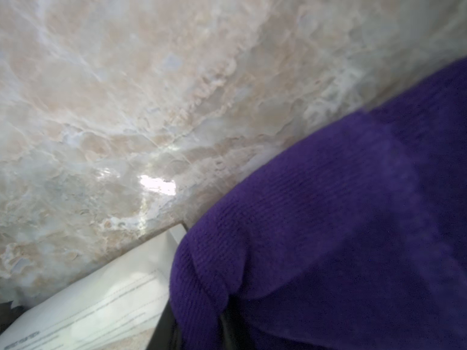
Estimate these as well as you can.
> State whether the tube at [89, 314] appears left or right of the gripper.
left
